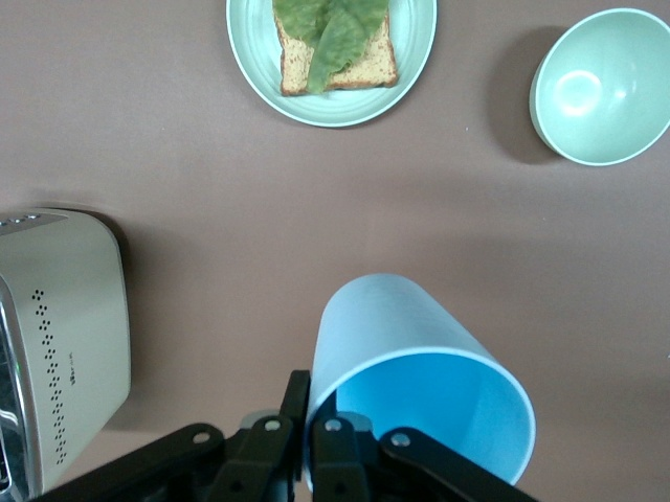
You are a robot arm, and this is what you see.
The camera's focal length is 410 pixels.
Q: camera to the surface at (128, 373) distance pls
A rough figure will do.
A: Approx. 48 cm.
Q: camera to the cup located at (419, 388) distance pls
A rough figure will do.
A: Approx. 20 cm.
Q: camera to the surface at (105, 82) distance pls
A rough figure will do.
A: Approx. 42 cm.
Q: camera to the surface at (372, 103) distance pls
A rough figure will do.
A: Approx. 41 cm.
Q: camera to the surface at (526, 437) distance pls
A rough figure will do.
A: Approx. 13 cm.
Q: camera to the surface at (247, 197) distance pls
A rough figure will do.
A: Approx. 45 cm.
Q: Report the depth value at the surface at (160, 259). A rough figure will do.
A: Approx. 47 cm.
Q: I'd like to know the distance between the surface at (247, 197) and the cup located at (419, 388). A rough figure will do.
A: Approx. 31 cm.
